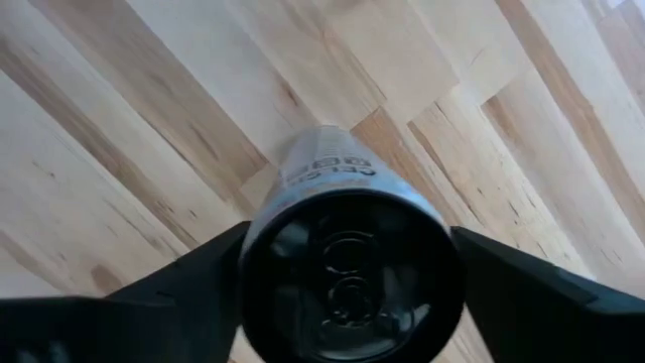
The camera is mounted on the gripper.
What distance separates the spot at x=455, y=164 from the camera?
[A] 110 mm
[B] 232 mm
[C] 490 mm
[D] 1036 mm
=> B
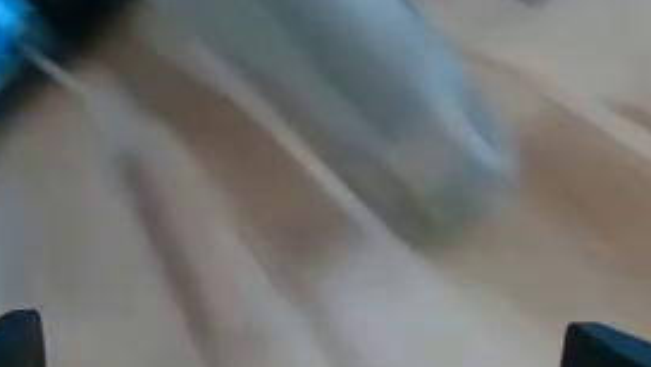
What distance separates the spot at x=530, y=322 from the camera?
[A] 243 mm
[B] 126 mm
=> A
